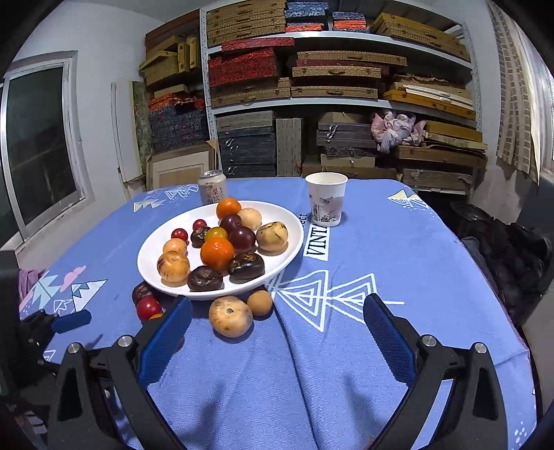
The distance between the lens and the big tan fruit at (231, 316) is 19.1cm.
The distance between the lens and the surface at (171, 74) is 111.5cm.
The distance between the lens and the paper cup at (326, 198) is 34.3cm.
